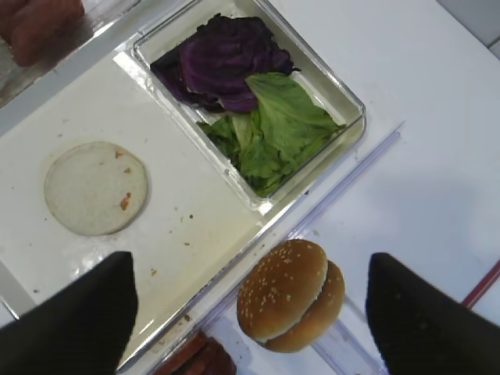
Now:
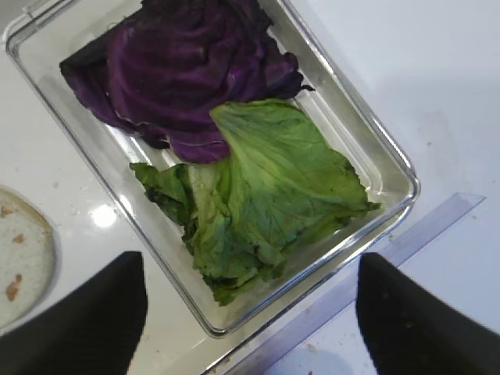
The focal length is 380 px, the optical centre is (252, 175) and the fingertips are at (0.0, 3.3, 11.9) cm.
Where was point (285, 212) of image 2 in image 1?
[292, 136]
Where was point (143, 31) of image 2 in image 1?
[200, 42]
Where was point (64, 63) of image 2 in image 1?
[152, 65]
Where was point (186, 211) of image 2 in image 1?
[231, 146]
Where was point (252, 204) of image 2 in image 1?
[273, 130]
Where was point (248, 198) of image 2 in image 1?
[270, 126]
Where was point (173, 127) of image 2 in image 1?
[222, 93]
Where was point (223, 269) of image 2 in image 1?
[259, 171]
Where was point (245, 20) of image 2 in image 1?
[258, 34]
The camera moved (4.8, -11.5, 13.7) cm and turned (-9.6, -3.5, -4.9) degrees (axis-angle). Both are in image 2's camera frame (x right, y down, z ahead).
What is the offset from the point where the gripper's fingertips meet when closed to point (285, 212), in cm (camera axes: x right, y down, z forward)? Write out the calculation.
Match in image 1: (292, 136)
Lens distortion: small
Corrected for the turn = (292, 136) rotated by (9.6, 3.5, 4.9) degrees = (323, 74)
Parallax in y = 74 − 212 = -138 px
Pixels from centre = 74 − 175 = -101 px
Depth = (focal length × move down − pixels from centre × move ahead) / parallax = (380 × (-11.5) − (-101) × 13.7) / (-138) = (-4370 − (-1383.7)) / (-138) = -2986.3 / (-138) = 21.6 cm
Right of the camera = (x − centre x) × depth / focal length = (285 − 252) × 21.6 / 380 = 1.9 cm
Down from the camera = (y − centre y) × depth / focal length = (212 − 175) × 21.6 / 380 = 2.1 cm
From the fingertips = (right, down, depth) − fingertips = (1.9, 2.1, 21.6) − (0.0, 3.3, 11.9) = (1.9, -1.2, 9.7) cm
Is that point where the fingertips would close? no
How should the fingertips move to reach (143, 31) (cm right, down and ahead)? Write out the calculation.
Match in image 1: (200, 42)
Lens distortion: small
Corrected for the turn = (200, 42) rotated by (9.6, 3.5, 4.9) degrees = (236, -37)
Parallax in x = 236 − 143 = 93 px
Pixels from centre = 236 − 252 = -16 px
Depth = (focal length × move right − pixels from centre × move ahead) / parallax = (380 × 4.8 − (-16) × 13.7) / 93 = (1824 − (-219.2)) / 93 = 2043.2 / 93 = 22.0 cm
Right of the camera = (x − centre x) × depth / focal length = (143 − 252) × 22.0 / 380 = -6.3 cm
Down from the camera = (y − centre y) × depth / focal length = (31 − 175) × 22.0 / 380 = -8.3 cm
From the fingertips = (right, down, depth) − fingertips = (-6.3, -8.3, 22.0) − (0.0, 3.3, 11.9) = (-6.3, -11.6, 10.1) cm
Is that point where the fingertips would close? no
